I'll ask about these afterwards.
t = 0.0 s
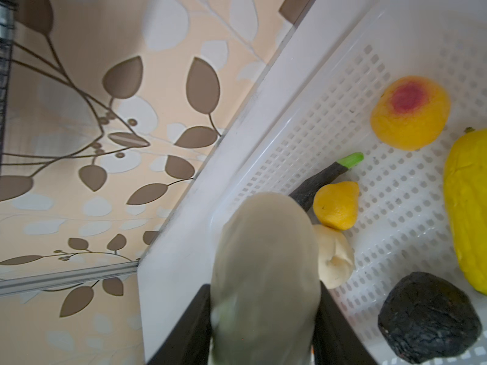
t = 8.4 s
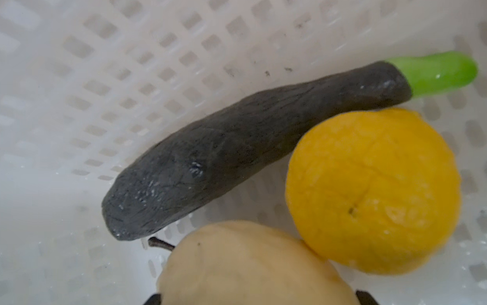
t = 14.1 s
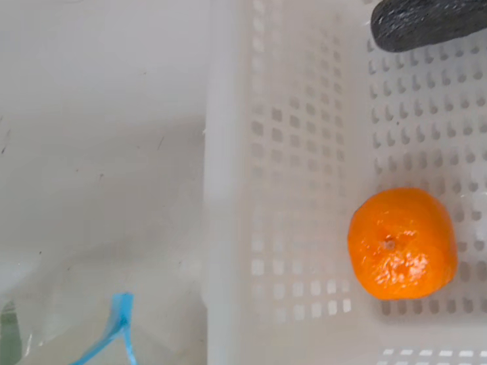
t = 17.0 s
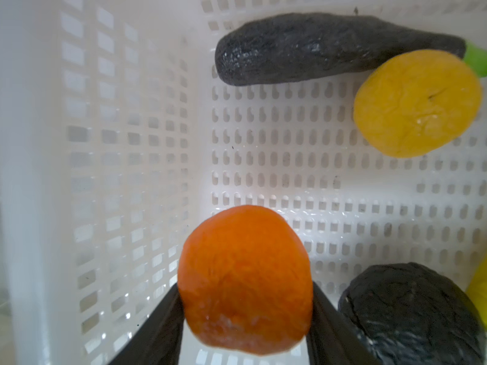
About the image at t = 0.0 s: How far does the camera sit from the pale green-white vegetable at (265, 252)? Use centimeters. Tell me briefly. The pale green-white vegetable at (265, 252) sits about 7.5 cm away.
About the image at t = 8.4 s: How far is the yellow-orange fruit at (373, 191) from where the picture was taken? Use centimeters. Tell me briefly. Somewhere near 6.8 cm.
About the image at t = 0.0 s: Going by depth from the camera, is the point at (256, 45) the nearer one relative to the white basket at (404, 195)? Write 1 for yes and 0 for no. 0
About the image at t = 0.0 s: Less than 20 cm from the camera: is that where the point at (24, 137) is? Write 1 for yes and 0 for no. 0
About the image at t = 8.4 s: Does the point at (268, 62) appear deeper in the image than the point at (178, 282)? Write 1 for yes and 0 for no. 1
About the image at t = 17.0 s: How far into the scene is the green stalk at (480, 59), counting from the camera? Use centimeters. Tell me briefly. Looks like 11.6 cm.
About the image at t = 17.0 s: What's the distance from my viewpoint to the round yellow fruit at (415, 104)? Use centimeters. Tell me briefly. Around 9.8 cm.
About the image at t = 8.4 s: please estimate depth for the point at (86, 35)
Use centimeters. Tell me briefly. I'd say 8.2 cm.
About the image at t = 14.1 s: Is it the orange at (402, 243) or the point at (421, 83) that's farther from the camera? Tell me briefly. The point at (421, 83), I'd say.
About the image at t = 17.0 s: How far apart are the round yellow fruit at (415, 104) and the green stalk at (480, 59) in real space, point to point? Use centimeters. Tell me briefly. 6.5 cm or so.
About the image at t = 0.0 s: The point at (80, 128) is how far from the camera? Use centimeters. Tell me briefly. Its depth is about 40.6 cm.
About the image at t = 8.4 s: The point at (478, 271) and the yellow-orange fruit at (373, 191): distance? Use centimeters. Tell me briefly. 7.5 cm
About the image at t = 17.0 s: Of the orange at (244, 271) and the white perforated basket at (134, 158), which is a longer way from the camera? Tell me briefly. I'd go with the white perforated basket.
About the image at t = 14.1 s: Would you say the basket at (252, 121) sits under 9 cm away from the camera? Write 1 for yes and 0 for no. 0
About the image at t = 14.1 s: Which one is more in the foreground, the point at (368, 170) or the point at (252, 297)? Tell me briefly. The point at (252, 297) is nearer the lens.
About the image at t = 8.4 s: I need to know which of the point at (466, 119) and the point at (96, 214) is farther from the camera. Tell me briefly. The point at (96, 214) is further.
